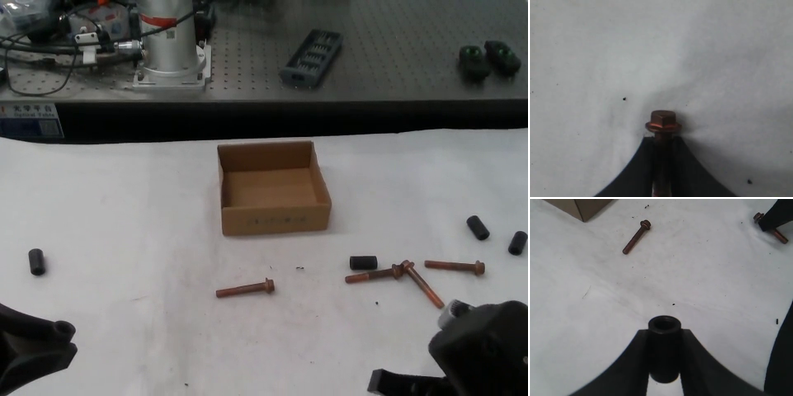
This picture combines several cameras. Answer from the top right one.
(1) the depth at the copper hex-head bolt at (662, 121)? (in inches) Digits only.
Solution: 3.8
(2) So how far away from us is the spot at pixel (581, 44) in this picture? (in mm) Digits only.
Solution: 128
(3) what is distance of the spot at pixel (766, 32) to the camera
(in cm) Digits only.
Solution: 9.2
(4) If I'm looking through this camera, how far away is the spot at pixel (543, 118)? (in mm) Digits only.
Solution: 139
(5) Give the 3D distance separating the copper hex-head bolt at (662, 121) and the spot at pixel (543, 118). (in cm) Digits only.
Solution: 9.3
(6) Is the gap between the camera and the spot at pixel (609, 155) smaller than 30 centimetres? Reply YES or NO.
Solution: YES.
